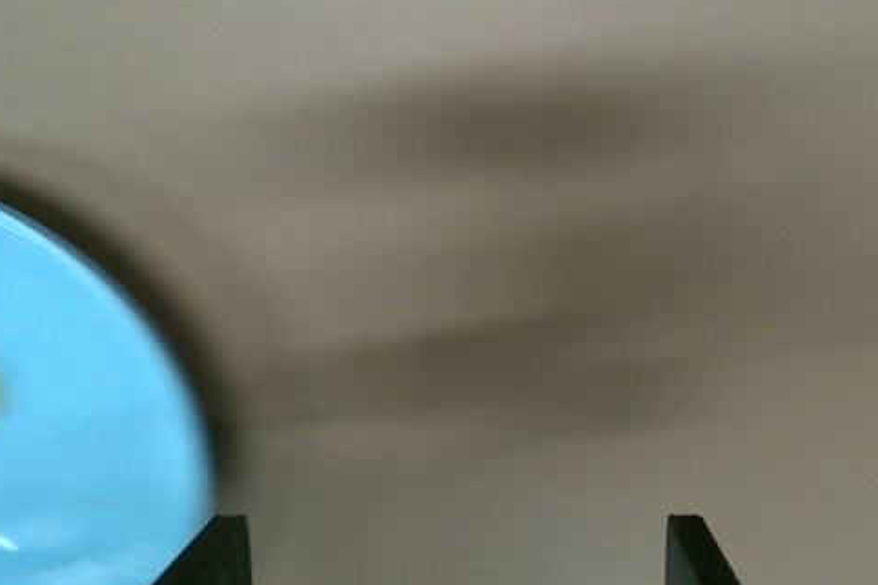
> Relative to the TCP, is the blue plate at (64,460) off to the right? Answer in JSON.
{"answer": false}
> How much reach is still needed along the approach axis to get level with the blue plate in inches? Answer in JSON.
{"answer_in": 4}
